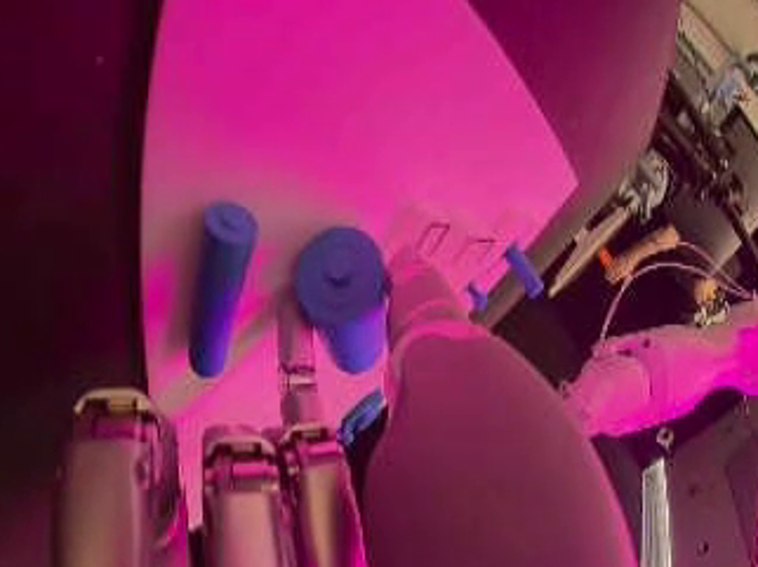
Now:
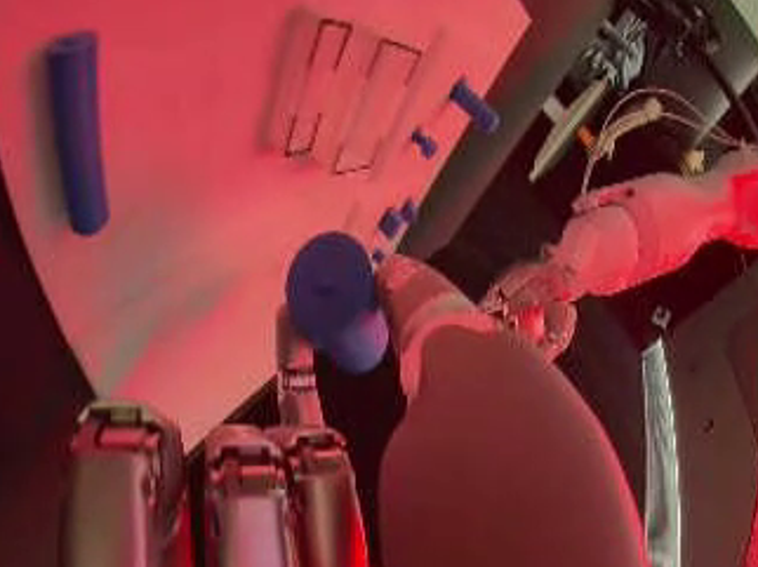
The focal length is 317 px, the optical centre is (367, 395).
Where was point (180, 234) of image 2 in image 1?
[268, 364]
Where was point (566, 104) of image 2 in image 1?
[591, 229]
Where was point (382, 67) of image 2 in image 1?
[463, 254]
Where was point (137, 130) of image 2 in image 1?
[261, 286]
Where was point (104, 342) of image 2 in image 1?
[180, 439]
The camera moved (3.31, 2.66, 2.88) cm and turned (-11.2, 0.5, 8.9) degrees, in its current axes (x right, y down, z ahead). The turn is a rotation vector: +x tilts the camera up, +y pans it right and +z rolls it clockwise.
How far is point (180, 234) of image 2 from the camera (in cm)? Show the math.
In image 1: (268, 364)
Lens distortion: too large to triangulate
Estimated depth ≈ 13.2 cm
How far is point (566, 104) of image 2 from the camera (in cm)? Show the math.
In image 1: (591, 229)
Lens distortion: too large to triangulate
Estimated depth ≈ 107.5 cm
